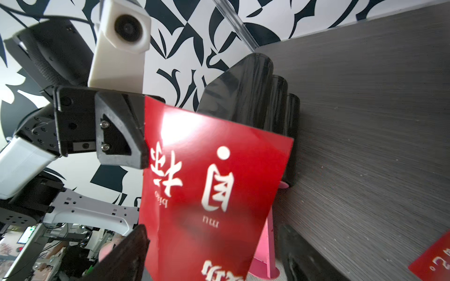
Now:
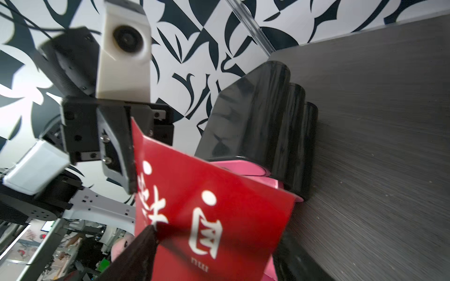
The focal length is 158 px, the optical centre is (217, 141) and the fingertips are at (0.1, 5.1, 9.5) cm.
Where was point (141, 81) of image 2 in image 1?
[137, 70]
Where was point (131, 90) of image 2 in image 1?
[126, 79]
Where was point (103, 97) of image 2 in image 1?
[95, 86]
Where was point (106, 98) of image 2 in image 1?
[99, 87]
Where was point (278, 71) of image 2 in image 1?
[262, 62]
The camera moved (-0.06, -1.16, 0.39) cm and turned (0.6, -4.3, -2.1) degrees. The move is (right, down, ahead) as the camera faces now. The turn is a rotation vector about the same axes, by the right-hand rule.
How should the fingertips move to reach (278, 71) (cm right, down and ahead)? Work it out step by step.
In image 1: (262, 62)
Lens distortion: small
Without the rotation = (262, 62) rotated by (-0.6, 4.3, 2.1) degrees = (278, 64)
Shift in y = 64 - 71 = -7 px, too small to triangulate
Depth ≈ 27.3 cm
Right of the camera ≈ 10.6 cm
Down from the camera ≈ -11.4 cm
Offset = (right, down, depth) - fingertips = (10.6, -11.4, 27.3) - (0.1, 5.1, 9.5) = (10.5, -16.5, 17.8) cm
Would the fingertips close on that exact spot? no
